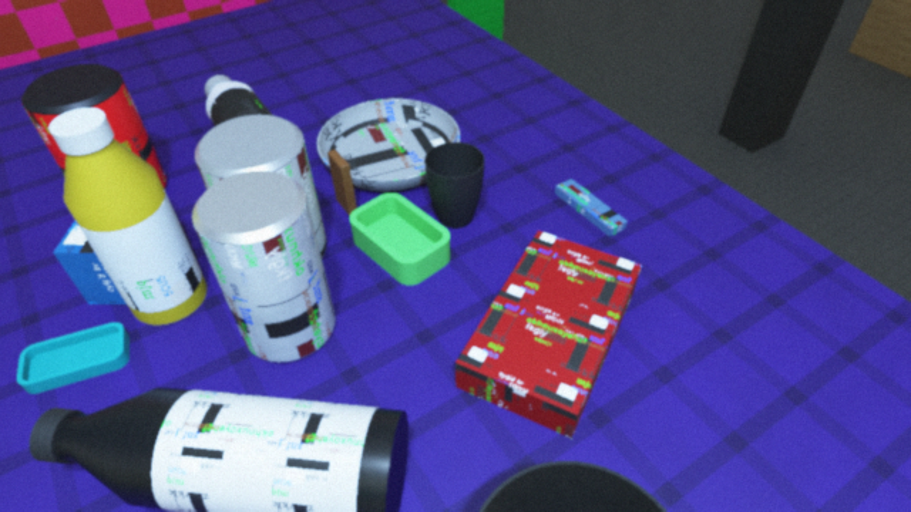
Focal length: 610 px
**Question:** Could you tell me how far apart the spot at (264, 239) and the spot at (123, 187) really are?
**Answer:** 107 millimeters

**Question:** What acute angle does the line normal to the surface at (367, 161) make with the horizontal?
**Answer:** 90 degrees

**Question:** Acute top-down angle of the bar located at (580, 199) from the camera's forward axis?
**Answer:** 34 degrees

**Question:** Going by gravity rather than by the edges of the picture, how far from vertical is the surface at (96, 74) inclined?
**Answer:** 90 degrees

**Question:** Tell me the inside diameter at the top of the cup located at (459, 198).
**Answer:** 46 millimeters

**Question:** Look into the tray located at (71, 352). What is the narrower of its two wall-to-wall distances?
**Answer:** 29 millimeters

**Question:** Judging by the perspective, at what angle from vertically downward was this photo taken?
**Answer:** 45 degrees

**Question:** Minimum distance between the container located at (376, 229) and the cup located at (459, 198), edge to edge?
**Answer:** 12 millimeters

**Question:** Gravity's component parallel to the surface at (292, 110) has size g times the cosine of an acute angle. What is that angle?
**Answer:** 90 degrees

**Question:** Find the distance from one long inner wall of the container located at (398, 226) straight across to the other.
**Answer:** 40 millimeters

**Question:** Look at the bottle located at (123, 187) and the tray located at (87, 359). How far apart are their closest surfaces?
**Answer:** 13 millimeters

